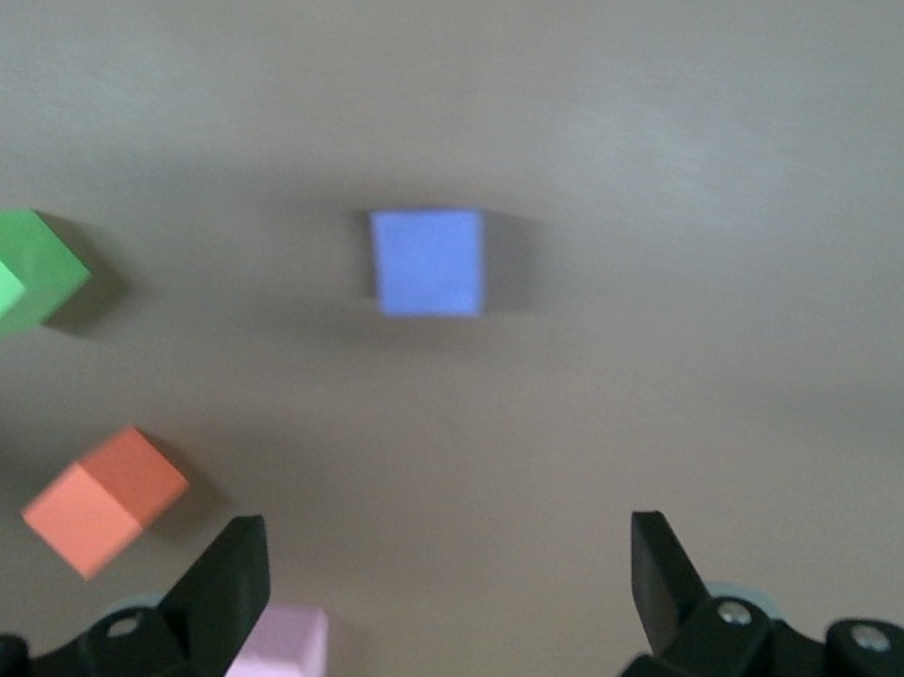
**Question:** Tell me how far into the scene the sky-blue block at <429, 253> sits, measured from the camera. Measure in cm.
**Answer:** 36.7

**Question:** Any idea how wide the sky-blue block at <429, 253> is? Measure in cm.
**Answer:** 6.4

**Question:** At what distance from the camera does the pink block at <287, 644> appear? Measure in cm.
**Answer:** 44.8

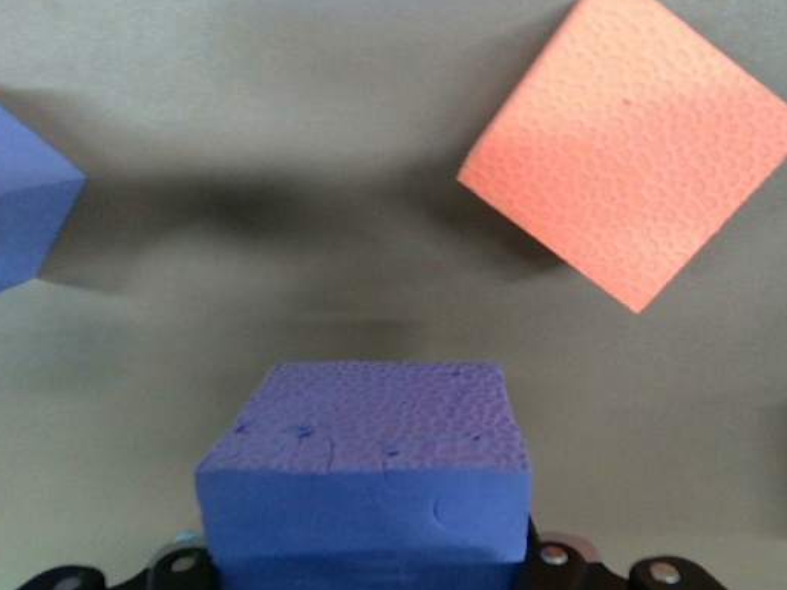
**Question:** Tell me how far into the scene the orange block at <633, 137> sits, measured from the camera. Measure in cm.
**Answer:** 13.9

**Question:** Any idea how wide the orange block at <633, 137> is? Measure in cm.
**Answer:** 5.9

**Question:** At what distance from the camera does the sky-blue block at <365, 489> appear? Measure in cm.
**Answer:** 10.8

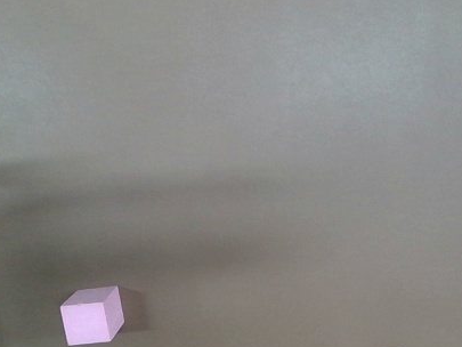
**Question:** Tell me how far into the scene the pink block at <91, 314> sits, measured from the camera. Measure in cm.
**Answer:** 59.8

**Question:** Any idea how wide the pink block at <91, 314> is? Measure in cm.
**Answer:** 8.1

